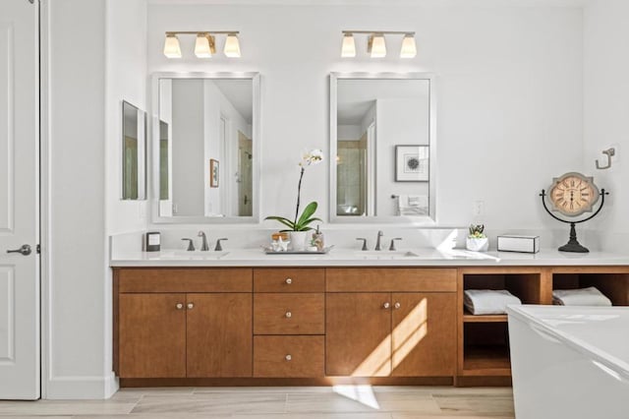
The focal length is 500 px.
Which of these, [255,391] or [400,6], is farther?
[400,6]

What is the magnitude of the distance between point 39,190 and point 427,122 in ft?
8.15

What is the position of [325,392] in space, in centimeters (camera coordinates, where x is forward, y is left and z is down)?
(291, -7, 107)

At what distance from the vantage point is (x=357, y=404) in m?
2.76

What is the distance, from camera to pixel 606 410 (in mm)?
1622

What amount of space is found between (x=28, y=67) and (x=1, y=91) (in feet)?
0.68

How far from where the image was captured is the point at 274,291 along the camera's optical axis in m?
2.91

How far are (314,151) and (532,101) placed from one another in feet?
5.22

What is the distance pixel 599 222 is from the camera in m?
3.39

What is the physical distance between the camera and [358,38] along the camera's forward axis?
3537mm

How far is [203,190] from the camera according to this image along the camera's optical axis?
351 cm

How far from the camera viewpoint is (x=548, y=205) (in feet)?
11.6

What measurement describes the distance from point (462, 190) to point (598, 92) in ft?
3.60

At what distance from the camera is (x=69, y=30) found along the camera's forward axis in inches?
111

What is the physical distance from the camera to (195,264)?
289 cm

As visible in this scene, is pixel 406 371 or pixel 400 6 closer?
pixel 406 371

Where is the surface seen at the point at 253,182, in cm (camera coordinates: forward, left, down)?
(351, 43, -19)

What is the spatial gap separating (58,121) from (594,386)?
9.42 feet

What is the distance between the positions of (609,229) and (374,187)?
1549mm

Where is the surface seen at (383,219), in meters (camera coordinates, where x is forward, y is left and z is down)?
(3.50, -0.48, 0.07)
